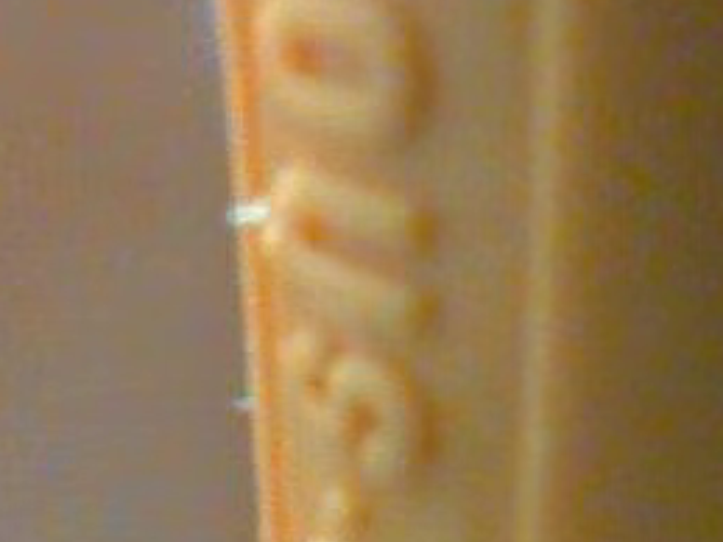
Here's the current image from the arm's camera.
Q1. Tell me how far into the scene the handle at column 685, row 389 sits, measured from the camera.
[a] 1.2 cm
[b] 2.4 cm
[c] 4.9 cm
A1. c

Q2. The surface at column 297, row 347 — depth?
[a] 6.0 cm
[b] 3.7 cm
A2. a

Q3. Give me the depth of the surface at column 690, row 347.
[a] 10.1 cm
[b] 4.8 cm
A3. b

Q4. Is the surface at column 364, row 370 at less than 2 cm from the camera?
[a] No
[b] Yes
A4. a

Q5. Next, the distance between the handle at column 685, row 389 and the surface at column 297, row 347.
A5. 2.1 cm

